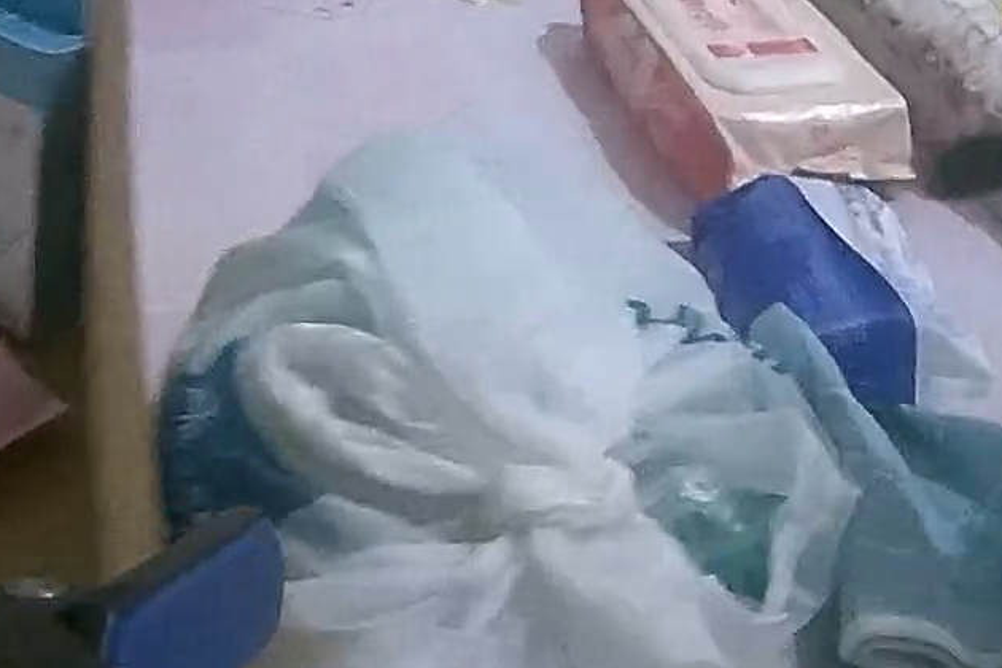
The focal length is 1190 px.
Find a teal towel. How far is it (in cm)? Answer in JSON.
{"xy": [940, 535], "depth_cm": 32.9}
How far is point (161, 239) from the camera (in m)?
0.463
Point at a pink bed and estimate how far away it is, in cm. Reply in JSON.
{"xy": [328, 66], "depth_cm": 60.7}
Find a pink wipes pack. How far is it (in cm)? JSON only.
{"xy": [741, 81], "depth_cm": 56.5}
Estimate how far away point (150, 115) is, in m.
0.542
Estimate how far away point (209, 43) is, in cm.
60.9
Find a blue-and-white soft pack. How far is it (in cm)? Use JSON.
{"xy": [813, 280], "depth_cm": 44.0}
